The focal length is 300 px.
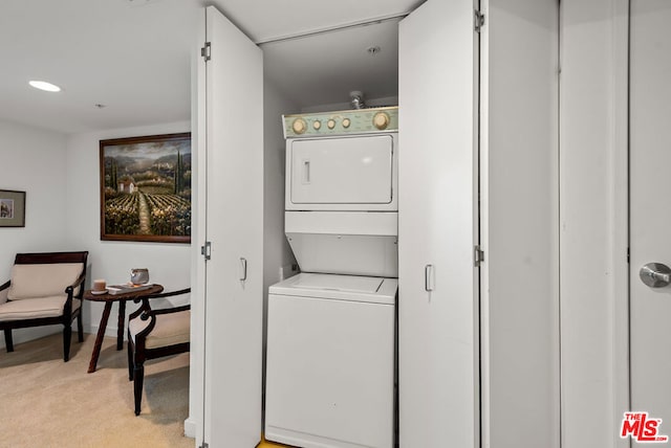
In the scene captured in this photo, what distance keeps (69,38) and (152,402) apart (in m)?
2.36

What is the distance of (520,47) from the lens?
1.16 m

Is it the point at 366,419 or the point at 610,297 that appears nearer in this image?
the point at 610,297

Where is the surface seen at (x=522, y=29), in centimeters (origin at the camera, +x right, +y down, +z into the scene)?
(73, -76, 116)

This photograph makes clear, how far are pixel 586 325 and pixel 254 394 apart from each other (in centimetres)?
162

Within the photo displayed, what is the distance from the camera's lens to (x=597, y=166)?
3.76ft

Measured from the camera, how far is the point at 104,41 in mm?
1646

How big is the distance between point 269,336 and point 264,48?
5.51ft

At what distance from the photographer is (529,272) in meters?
1.18

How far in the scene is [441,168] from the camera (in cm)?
130

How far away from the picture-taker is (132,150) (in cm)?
323

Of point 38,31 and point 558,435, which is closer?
point 558,435

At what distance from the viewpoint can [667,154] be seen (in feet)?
3.49

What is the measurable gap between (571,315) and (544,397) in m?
0.35

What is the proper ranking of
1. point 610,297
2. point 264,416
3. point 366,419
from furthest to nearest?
1. point 264,416
2. point 366,419
3. point 610,297

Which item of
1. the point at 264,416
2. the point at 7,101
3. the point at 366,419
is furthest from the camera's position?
the point at 7,101

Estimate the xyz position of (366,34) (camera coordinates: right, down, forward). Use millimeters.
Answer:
(164, -1010, 1578)

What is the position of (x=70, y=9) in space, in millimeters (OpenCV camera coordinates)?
(-1238, -1002, 1390)

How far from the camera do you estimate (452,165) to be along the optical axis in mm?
1255

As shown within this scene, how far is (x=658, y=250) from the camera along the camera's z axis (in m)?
1.08

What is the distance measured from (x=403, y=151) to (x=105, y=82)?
2232 mm

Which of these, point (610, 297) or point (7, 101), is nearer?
point (610, 297)

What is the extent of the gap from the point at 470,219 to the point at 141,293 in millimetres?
2740
